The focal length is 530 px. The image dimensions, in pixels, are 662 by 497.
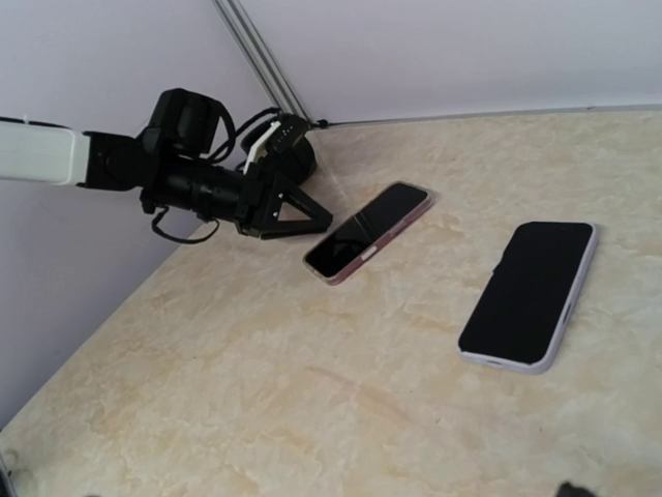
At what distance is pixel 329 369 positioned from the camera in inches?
17.77

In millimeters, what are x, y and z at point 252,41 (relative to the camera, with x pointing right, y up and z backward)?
(-129, 366, -894)

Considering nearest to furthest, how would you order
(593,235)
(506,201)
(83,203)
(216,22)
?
(593,235) → (506,201) → (83,203) → (216,22)

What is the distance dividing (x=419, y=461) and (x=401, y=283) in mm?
189

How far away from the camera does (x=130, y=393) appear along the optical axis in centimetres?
56.7

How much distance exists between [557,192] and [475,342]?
0.193 m

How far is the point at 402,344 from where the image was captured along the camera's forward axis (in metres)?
0.433

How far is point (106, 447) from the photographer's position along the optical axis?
20.19 inches

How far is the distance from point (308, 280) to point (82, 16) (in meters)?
0.534

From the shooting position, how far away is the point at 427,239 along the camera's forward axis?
0.523 metres

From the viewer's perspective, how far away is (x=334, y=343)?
0.474 meters

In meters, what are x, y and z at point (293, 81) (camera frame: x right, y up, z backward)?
(-0.059, 0.301, -0.925)

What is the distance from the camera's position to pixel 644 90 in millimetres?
529

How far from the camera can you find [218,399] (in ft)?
1.604

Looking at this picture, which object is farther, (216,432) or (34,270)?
(34,270)

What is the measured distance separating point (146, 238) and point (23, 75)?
1.024 ft

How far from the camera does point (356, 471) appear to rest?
0.359 m

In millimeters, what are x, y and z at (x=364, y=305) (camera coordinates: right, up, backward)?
(36, -54, -492)

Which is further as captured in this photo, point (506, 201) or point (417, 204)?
point (417, 204)

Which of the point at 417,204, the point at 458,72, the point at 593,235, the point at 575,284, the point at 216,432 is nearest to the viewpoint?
the point at 575,284

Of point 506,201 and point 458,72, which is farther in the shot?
point 458,72

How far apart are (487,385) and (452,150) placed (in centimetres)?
35.1

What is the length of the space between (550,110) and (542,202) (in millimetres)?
210
